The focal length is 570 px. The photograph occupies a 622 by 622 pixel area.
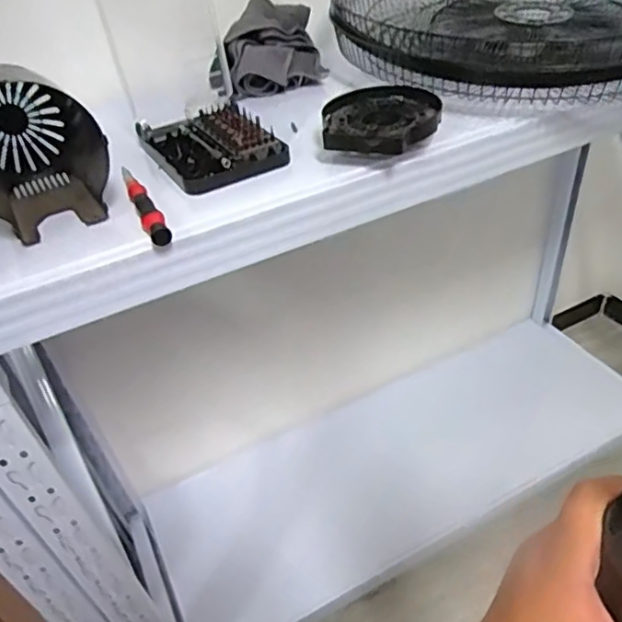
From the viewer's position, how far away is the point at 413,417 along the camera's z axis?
1312 millimetres

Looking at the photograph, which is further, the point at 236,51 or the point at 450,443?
the point at 450,443

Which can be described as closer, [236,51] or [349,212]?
[349,212]

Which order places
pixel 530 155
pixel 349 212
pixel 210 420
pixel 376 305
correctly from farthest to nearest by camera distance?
pixel 376 305 > pixel 210 420 > pixel 530 155 > pixel 349 212

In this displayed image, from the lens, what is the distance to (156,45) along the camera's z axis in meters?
0.597

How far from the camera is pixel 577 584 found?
0.268 metres

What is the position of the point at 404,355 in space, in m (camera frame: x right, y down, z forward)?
(0.248, 0.121, 1.475)

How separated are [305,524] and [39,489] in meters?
0.676

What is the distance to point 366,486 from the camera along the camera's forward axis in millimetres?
1215

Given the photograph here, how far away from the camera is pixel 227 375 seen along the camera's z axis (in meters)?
1.245

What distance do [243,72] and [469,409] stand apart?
929 mm

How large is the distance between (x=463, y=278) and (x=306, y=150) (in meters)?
0.915

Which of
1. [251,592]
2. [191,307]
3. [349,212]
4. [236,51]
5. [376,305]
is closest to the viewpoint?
[349,212]

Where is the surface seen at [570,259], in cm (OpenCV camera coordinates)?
(69.0, -13.4, 149.9)

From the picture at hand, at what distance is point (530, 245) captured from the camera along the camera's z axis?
1.371 m

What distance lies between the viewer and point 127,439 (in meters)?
1.157

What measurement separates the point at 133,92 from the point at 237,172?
0.525 feet

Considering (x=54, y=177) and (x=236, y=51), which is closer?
(x=54, y=177)

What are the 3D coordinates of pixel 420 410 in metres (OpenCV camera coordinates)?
(0.261, 0.239, 1.321)

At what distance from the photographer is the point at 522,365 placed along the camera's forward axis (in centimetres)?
138.7

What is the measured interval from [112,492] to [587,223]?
4.265 feet

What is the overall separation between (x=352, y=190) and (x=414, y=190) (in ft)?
0.254

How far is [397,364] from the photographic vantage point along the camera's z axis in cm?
147.5
